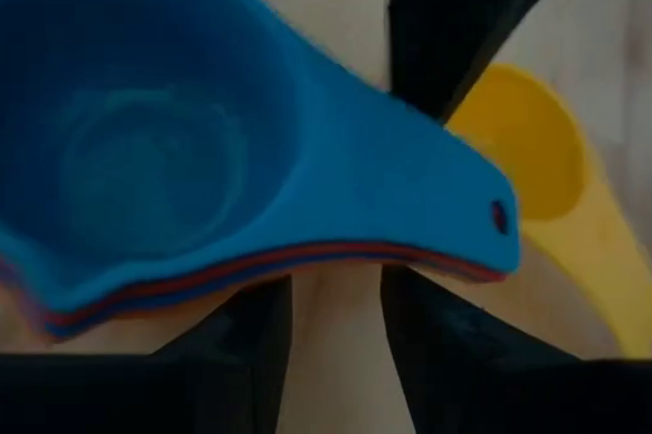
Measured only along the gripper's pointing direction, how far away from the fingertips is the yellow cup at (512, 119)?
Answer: 0.075 meters
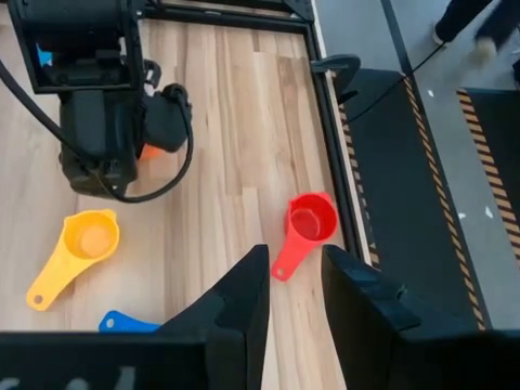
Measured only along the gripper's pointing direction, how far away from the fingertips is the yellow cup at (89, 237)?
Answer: 0.314 meters
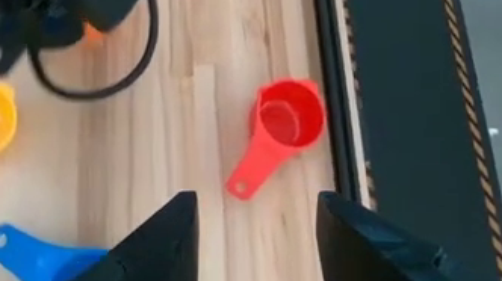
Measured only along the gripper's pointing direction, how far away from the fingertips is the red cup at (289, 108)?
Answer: 0.424 meters
